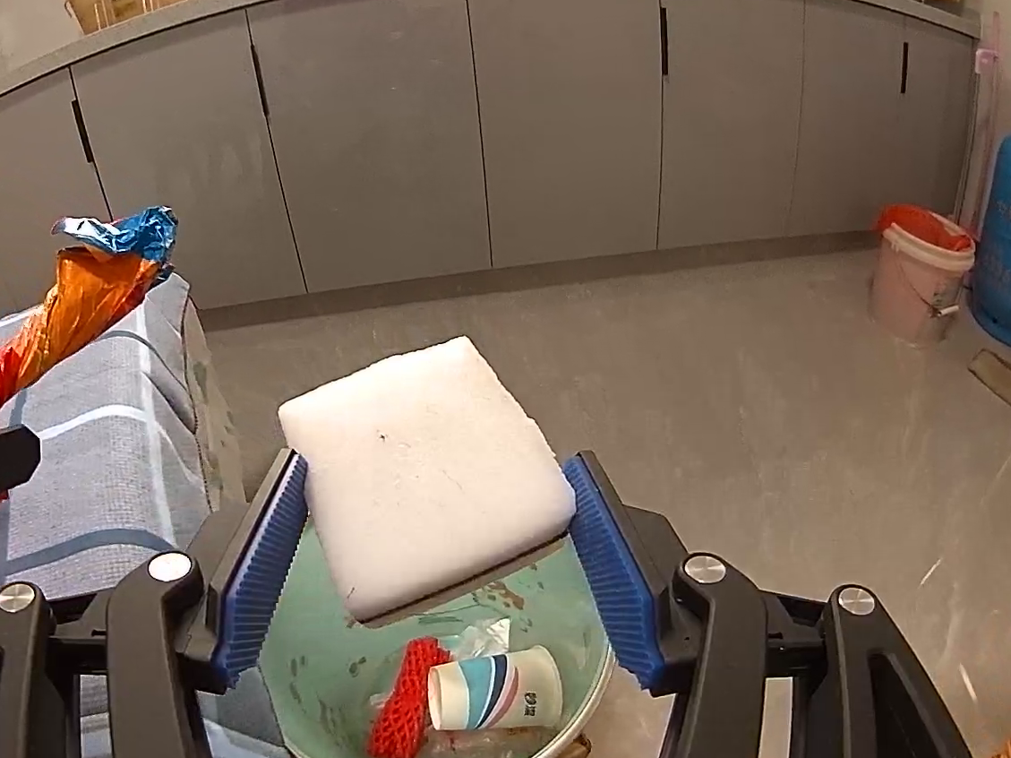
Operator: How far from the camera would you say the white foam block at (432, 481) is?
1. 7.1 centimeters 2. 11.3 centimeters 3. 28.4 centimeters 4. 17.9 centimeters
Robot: 2. 11.3 centimeters
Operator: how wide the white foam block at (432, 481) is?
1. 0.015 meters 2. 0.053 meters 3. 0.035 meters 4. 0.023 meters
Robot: 2. 0.053 meters
